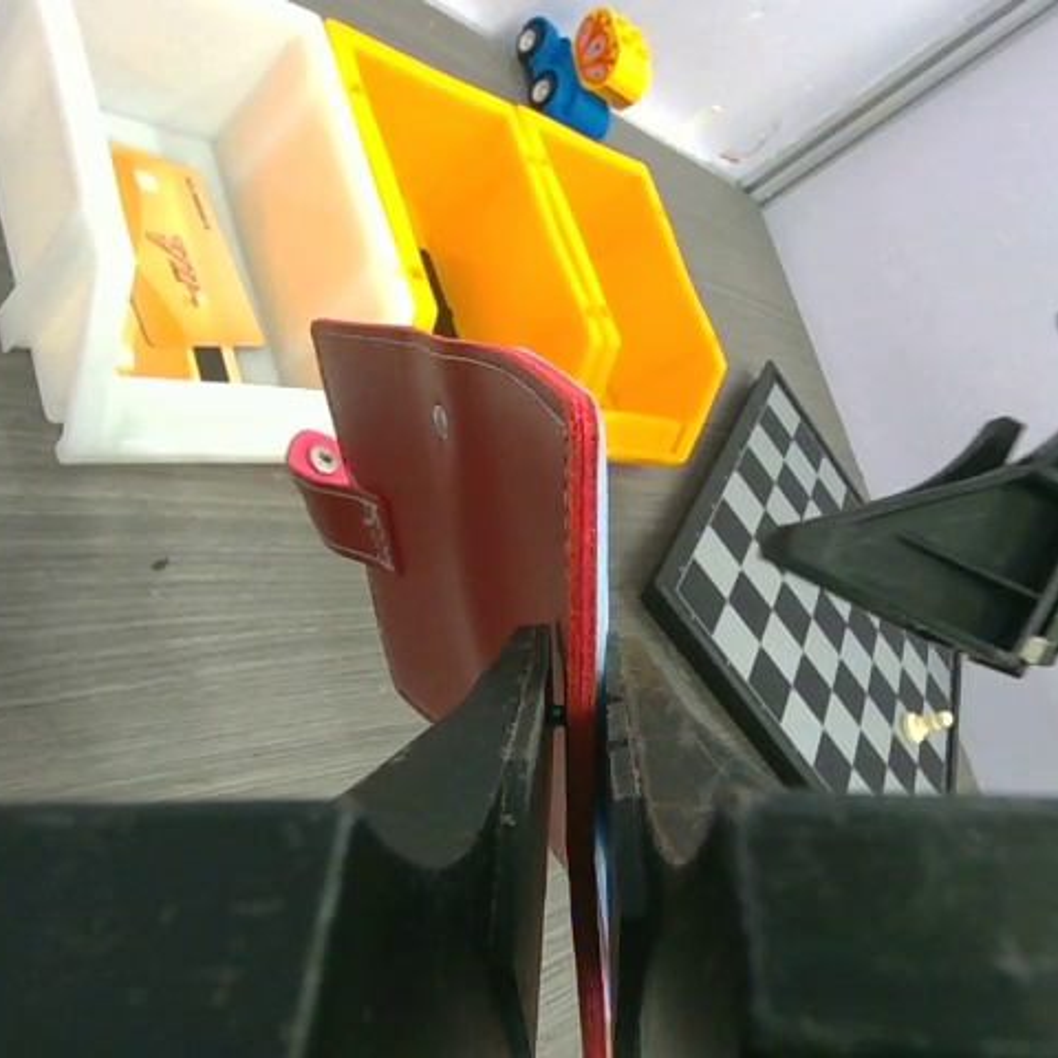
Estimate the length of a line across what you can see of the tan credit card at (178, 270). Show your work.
Real size ≈ 8.7 cm
Edges: (136, 151), (206, 345)
Apparent size = √((206 − 136)² + (345 − 151)²) = 206 px
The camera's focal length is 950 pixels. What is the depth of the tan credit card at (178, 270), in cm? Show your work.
Depth = focal length × real size ÷ apparent size = 950 × 8.7 ÷ 206 = 40.1 cm
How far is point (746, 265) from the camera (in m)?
0.865
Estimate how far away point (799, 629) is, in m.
0.621
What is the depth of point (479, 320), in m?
0.496
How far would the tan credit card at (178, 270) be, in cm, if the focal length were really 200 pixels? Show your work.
Depth = focal length × real size ÷ apparent size = 200 × 8.7 ÷ 206 = 8.4 cm
